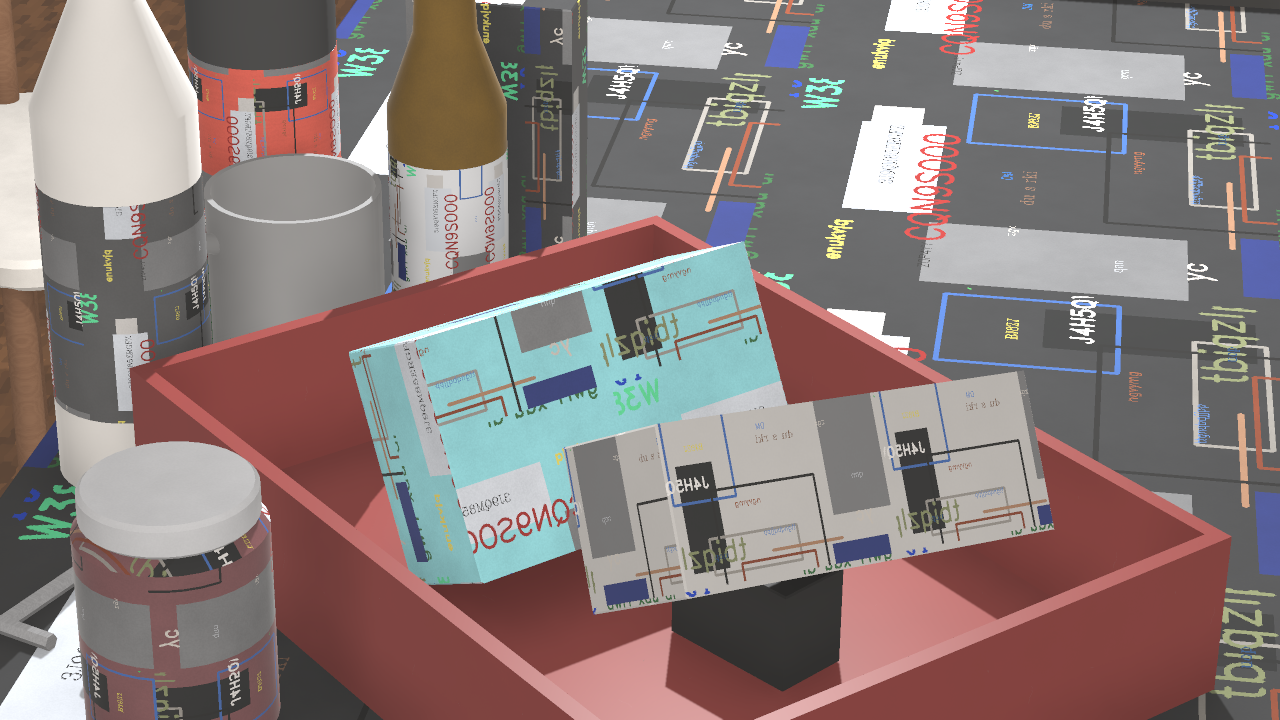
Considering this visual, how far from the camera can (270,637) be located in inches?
47.31

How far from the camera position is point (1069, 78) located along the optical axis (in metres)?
1.90

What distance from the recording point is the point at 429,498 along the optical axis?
1289 millimetres

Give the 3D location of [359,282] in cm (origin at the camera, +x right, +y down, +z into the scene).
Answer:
(-13.8, -3.8, 145.8)

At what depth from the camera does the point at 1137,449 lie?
1453mm

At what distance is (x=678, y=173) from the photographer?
5.756 feet

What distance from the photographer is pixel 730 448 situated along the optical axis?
3.788 ft

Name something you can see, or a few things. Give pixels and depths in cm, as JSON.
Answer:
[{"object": "jar", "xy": [175, 586], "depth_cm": 115.5}]

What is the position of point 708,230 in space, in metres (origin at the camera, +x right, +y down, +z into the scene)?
(0.039, -0.073, 1.681)

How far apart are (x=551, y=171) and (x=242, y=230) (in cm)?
17.8

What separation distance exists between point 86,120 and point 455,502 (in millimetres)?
240

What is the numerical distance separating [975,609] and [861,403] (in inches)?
6.27

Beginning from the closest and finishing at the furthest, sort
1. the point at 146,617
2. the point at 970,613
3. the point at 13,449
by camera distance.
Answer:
the point at 146,617 → the point at 970,613 → the point at 13,449

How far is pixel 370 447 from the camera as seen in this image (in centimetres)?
144.0

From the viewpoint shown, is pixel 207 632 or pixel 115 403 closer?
pixel 207 632

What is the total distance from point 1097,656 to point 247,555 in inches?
13.58

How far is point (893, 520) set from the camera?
1196 millimetres

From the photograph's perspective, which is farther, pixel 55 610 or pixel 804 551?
pixel 55 610
